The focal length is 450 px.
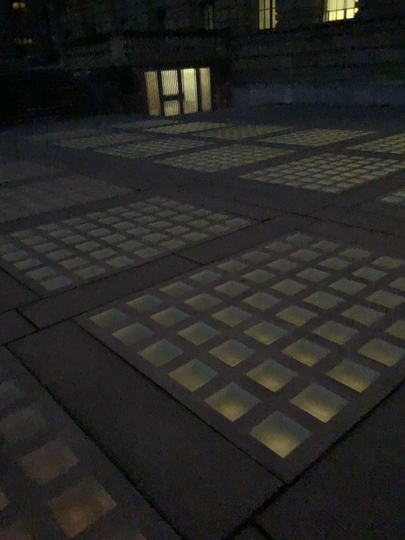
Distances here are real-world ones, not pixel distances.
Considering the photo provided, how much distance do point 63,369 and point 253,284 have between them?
1.37m

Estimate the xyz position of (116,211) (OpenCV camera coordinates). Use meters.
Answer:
(-0.92, -0.57, 4.81)

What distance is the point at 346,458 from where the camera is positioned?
1.66 m

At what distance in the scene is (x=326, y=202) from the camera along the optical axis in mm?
4703

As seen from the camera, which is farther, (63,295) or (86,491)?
(63,295)

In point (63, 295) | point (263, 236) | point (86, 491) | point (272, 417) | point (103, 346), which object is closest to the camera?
point (86, 491)

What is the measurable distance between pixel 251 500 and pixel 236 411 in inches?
17.5

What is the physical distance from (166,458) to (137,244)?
2.41 metres

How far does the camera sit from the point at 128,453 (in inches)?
68.2

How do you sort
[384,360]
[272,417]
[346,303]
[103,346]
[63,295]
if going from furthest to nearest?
1. [63,295]
2. [346,303]
3. [103,346]
4. [384,360]
5. [272,417]

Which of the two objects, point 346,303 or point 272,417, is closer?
point 272,417

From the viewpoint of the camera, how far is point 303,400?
6.44 feet

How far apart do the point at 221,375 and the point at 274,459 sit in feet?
1.84

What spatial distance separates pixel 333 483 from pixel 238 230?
9.08ft

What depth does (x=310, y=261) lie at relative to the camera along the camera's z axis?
11.0 feet

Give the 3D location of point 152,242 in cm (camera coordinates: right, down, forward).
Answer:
(-43, -19, 392)

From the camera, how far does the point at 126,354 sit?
2354 mm

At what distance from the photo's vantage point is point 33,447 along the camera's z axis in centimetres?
180

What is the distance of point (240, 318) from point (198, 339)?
0.32 m

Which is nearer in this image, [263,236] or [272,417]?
[272,417]

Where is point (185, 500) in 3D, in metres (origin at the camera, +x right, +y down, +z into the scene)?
(-0.05, 0.80, 1.53)

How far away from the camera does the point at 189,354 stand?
233cm

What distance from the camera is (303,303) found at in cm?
277
